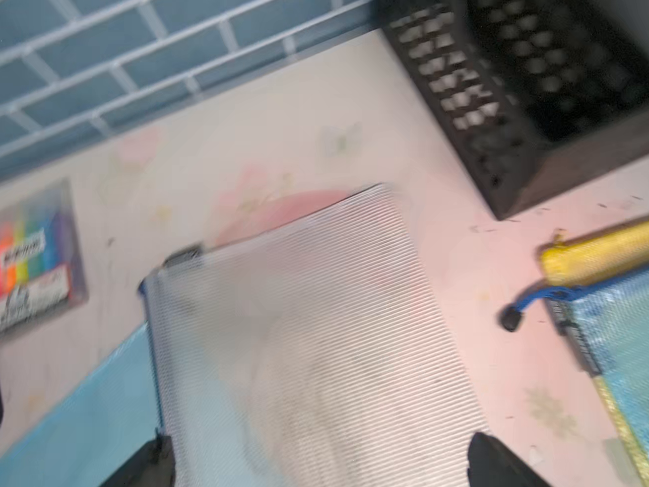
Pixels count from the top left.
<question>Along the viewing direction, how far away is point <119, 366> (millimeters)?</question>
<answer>288</answer>
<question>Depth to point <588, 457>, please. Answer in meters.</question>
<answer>0.217</answer>
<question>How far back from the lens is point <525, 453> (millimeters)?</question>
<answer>223</answer>
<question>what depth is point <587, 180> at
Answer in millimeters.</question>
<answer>273</answer>
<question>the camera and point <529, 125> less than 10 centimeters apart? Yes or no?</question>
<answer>no</answer>
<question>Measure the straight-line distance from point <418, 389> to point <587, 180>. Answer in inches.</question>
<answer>8.2</answer>
